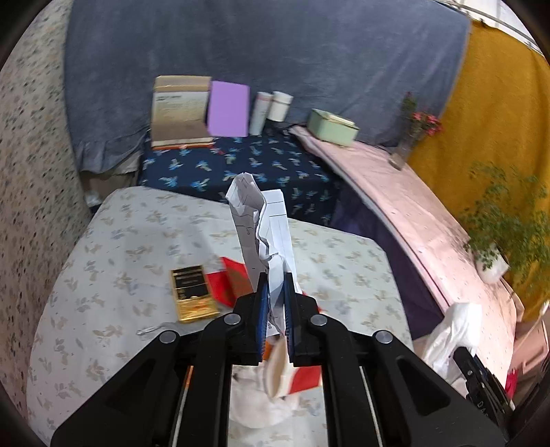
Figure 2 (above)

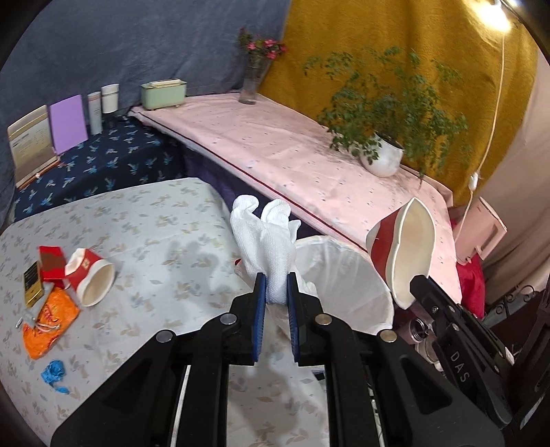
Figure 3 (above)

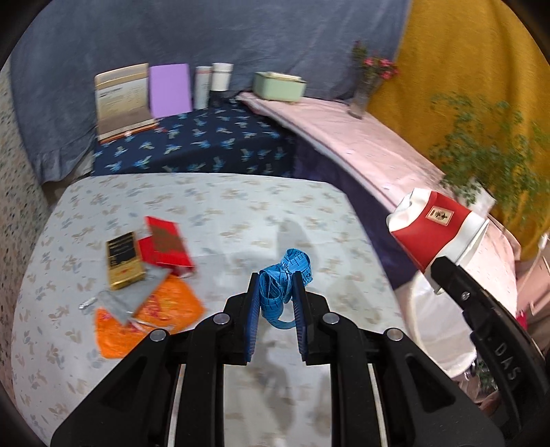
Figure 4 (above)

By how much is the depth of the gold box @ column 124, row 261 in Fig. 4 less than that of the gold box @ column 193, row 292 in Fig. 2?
1.7 inches

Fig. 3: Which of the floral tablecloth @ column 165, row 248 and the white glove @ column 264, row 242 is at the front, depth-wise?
the white glove

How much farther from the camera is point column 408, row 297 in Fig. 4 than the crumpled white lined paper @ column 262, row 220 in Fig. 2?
7.1 inches

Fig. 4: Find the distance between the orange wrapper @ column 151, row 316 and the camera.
approx. 7.7 inches

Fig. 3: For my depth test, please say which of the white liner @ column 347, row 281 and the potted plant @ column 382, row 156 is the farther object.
the potted plant

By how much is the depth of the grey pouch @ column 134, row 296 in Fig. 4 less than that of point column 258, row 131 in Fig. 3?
20.6 inches

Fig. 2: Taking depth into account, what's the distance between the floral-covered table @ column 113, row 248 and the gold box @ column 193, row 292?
approx. 7.1 inches

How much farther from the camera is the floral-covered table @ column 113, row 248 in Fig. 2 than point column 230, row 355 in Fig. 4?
9.1 inches

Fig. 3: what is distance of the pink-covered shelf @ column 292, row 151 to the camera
approx. 25.6 inches

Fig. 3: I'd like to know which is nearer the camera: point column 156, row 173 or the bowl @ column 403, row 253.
the bowl @ column 403, row 253

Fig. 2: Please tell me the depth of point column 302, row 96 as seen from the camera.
approx. 32.3 inches

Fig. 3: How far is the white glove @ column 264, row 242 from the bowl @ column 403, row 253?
approx. 4.8 inches

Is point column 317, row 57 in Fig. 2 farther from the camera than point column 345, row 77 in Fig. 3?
no

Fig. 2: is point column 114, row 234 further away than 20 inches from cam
no

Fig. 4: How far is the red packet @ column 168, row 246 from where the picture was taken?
approx. 10.0 inches

